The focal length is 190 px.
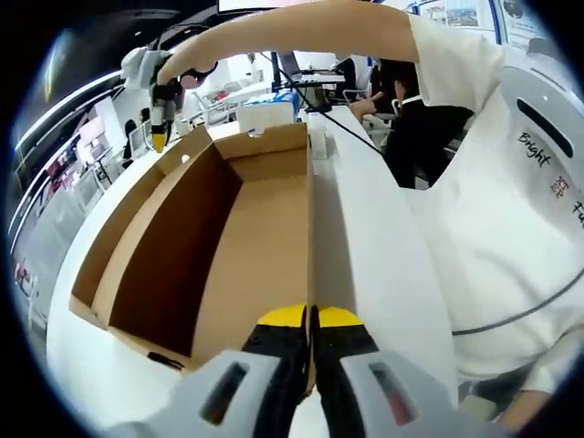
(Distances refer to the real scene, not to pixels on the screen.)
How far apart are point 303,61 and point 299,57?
147 millimetres

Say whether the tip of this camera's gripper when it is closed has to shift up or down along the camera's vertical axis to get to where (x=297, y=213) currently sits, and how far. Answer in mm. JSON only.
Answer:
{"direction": "up", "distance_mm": 60}

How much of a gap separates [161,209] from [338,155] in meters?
0.312

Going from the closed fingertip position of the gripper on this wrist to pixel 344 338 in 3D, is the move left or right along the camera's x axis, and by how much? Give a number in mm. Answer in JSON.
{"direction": "right", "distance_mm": 19}

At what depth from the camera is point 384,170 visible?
308 mm

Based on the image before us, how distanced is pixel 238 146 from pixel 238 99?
1862 mm

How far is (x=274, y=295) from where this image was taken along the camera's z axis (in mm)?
178

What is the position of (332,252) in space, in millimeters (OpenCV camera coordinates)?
(29, 34, 209)

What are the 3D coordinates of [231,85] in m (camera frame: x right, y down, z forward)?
(-1.517, -2.735, 2.919)

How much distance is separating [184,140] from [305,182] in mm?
260

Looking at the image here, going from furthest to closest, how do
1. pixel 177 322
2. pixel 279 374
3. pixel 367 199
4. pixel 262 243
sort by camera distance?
pixel 367 199 > pixel 262 243 > pixel 177 322 > pixel 279 374

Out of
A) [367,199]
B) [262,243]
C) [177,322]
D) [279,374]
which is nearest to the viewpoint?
[279,374]

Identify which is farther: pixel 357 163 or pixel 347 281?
pixel 357 163

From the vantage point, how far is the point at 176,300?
157mm

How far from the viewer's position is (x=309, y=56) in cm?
279.3

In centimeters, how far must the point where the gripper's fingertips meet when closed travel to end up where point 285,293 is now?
6.1

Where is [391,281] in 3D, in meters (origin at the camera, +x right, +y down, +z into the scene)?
(0.086, 0.061, 0.174)

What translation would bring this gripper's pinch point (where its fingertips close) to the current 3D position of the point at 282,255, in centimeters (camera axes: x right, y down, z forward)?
(-2.5, -1.3, 8.7)

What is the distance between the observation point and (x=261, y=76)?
311.7 cm

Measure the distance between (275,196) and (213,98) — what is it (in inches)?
169.89

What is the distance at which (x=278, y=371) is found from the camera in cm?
5.0

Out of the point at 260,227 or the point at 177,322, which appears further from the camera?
the point at 260,227

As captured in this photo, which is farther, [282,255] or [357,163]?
[357,163]

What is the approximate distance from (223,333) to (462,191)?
0.319 meters

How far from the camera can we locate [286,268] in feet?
0.650

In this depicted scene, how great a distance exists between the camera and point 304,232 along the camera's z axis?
0.230m

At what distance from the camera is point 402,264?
0.186 meters
